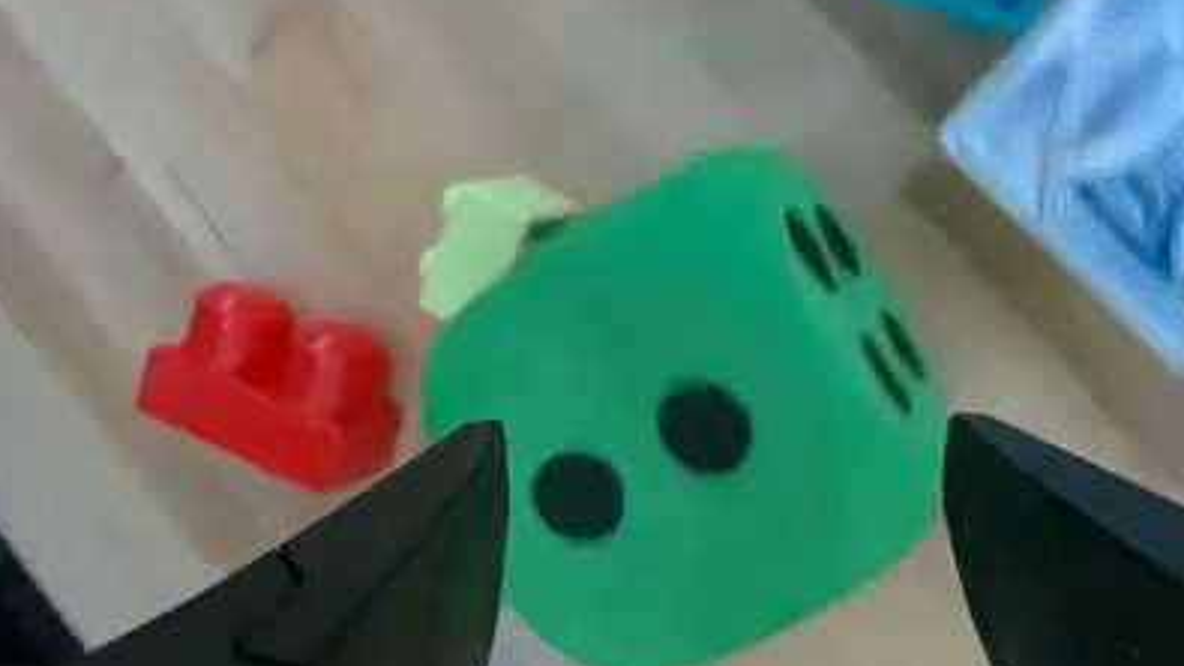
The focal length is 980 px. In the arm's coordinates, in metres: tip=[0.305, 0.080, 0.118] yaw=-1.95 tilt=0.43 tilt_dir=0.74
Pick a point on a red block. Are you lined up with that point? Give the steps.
Red block: pixel (271, 385)
Going straight down, the gripper lands at: (845, 369)
Gap right in the image ≈ -0.159 m
Gap up in the image ≈ -0.028 m
Image right, in the arm's axes = (cos(yaw), sin(yaw)) = (cos(-1.95), sin(-1.95)) = (-0.370, -0.929)
Image up, in the arm's axes = (-sin(yaw), cos(yaw)) = (0.929, -0.370)
Move = gap right × image right + gap up × image up = -0.159 × (-0.370, -0.929) + (-0.028) × (0.929, -0.370) = (0.033, 0.158) m
Target = tip + move = (0.305, 0.080) + (0.033, 0.158) = (0.338, 0.238) m
Length of the move = √(0.033² + 0.158²) = 0.161 m
Lined up (within 0.02 m)? 0.161 ≥ 0.02, so no
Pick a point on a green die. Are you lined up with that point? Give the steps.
Green die: pixel (690, 361)
Going straight down, the gripper lands at: (845, 369)
Gap right in the image ≈ -0.023 m
Gap up in the image ≈ 0.002 m
Image right, in the arm's axes = (cos(yaw), sin(yaw)) = (cos(-1.95), sin(-1.95)) = (-0.370, -0.929)
Image up, in the arm's axes = (-sin(yaw), cos(yaw)) = (0.929, -0.370)
Move = gap right × image right + gap up × image up = -0.023 × (-0.370, -0.929) + 0.002 × (0.929, -0.370) = (0.010, 0.021) m
Target = tip + move = (0.305, 0.080) + (0.010, 0.021) = (0.315, 0.101) m
Length of the move = √(0.010² + 0.021²) = 0.023 m
Lined up (within 0.02 m)? 0.023 ≥ 0.02, so no
